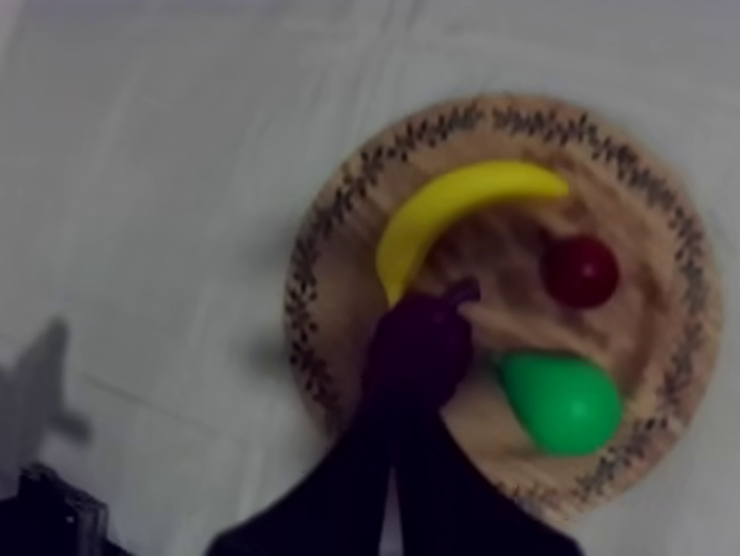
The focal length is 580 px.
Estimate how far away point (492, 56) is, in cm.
40.6
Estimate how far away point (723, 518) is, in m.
0.344
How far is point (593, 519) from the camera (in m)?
0.360
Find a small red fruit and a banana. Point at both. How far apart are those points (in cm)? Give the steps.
Small red fruit: pixel (579, 266), depth ≈ 34.1 cm
Banana: pixel (483, 184), depth ≈ 37.1 cm
Gap across the image ≈ 7.8 cm
Depth gap = 37.1 - 34.1 = 3.0 cm
Straight-line distance = √(gap across the image² + depth gap²) = √(7.8² + 3.0²) = 8.4 cm
